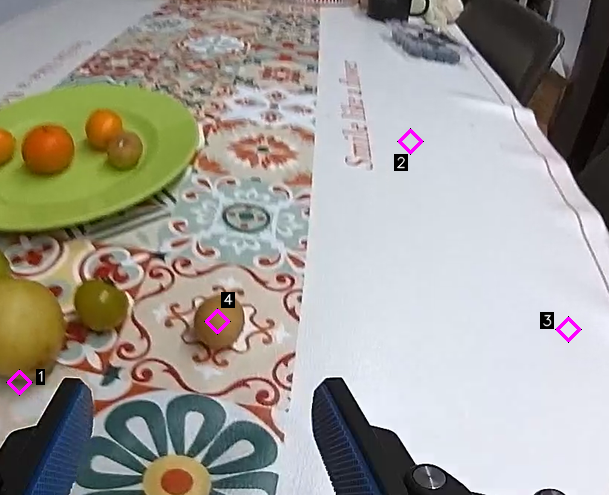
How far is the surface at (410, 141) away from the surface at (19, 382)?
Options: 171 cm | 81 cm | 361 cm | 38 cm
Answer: 38 cm
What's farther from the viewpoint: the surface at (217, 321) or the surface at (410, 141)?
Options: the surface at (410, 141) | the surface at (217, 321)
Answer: the surface at (410, 141)
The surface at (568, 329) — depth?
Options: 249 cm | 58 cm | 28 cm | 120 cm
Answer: 28 cm
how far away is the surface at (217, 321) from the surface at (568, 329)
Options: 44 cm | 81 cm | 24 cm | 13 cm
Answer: 24 cm
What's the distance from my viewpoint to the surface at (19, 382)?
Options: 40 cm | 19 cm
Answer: 19 cm
